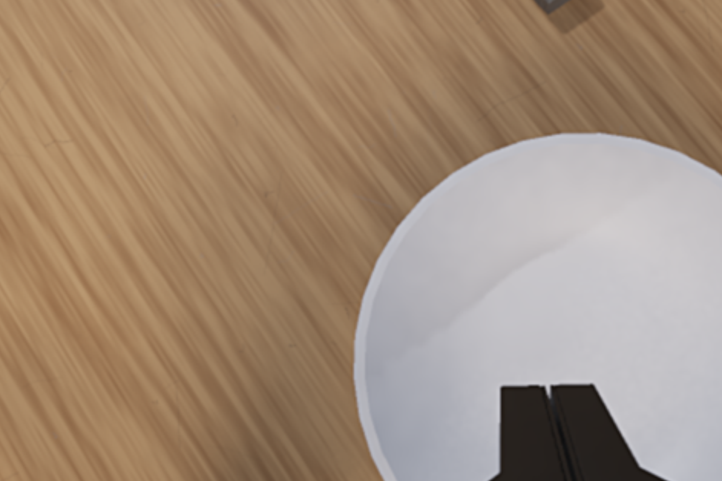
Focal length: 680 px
What planar move lines the claw up with the point at (172, 2), no forward motion?
0.115 m left; 0.065 m up.
Along the viewing direction, how far away is the bowl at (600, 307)?
0.214 m.
Is the bowl sitting left or right of the fingertips?
Right.
Relative to the hand, does the point at (72, 253) fall on the left or right?
Left.
